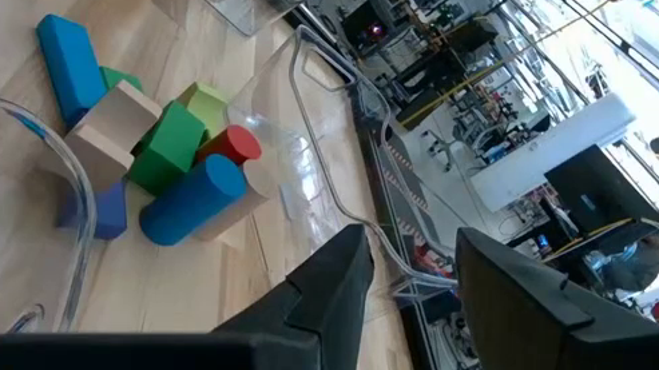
Find the distance between pixel column 158, row 353 and the camera. Tell me briefly.
The camera sees pixel column 158, row 353 at a depth of 0.04 meters.

Range to pixel column 603, row 87? Tell me briefly.
Pixel column 603, row 87 has a depth from the camera of 3.99 meters.

is pixel column 647, row 234 behind pixel column 513, row 150 depth-wise
Return a boolean.
false

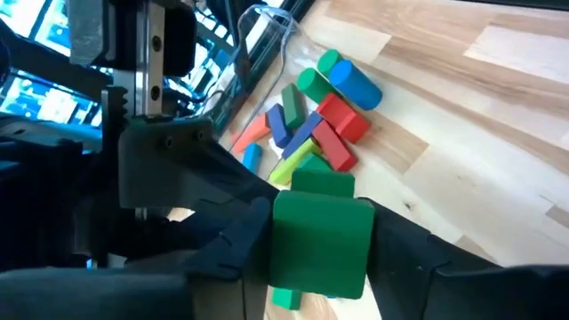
Find the distance between pixel column 245, row 75 and the camera. Tell me briefly.
The camera sees pixel column 245, row 75 at a depth of 0.54 meters.

Range to pixel column 236, row 140? Tell me briefly.
Pixel column 236, row 140 has a depth from the camera of 0.51 meters.

is pixel column 300, row 96 behind pixel column 382, row 201 depth-wise
Return a boolean.
true

